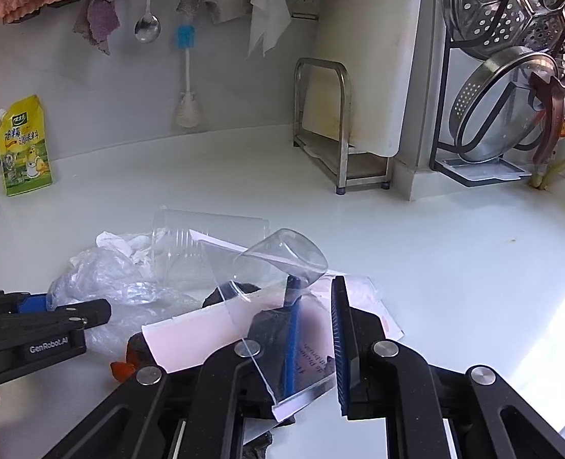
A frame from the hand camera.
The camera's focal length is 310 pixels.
Operator: If you stretched a string from pixel (281, 75) straight to the bottle brush near (186, 73), how long would it be?
Robot: 17.0cm.
Operator: How much farther from the camera is pixel (281, 75) than pixel (81, 408)?
Robot: 35.8cm.
Operator: Check if pixel (474, 221) is closer to camera than the bottle brush near (186, 73).
Robot: Yes.
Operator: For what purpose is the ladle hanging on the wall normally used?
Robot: Scooping and serving liquids.
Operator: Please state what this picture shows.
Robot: The picture shows black gripper fingers in front of a pile of clear plastic, paper and other items on a white countertop, with kitchen utensils in the background.
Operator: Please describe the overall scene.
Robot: A white kitchen counter holds a cluttered pile that includes clear plastic items, a crumpled plastic bag and pale sheets, with black gripper parts in the foreground. Behind the pile, a white board stands in a metal rack, and perforated metal utensils are held in a dark rack to the right. A yellow and green packet stands at the left, while a ladle, a brush and cloths hang along the wall.
